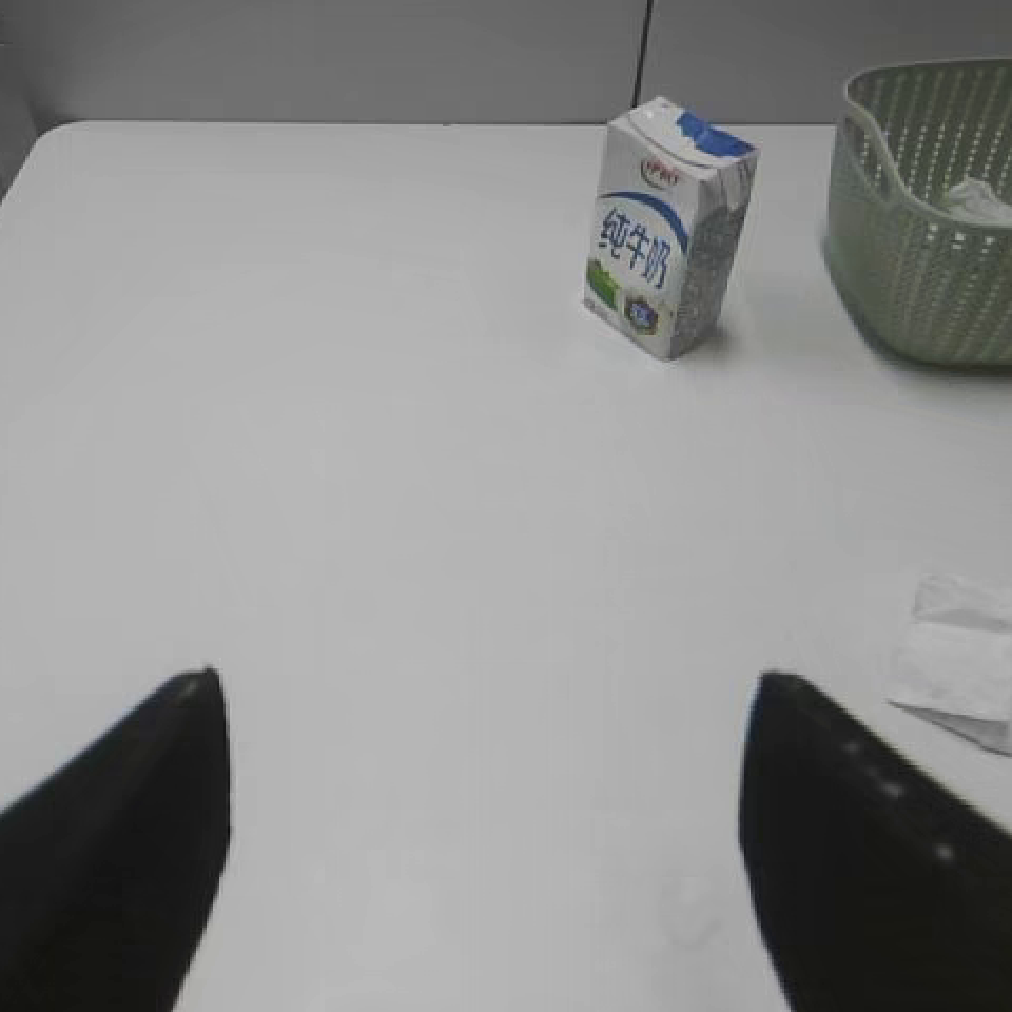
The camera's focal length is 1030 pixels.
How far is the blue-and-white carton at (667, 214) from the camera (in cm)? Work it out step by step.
Physical size ≈ 11.3 cm
Edges: (641, 347), (688, 111)
Size in the image = √((688 − 641)² + (347 − 111)²) = 241 px
Depth = focal length × physical size ÷ size in the image = 1030 × 11.3 ÷ 241 = 48.3 cm
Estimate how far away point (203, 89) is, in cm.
66.5
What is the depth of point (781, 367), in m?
0.518
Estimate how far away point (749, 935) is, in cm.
33.6
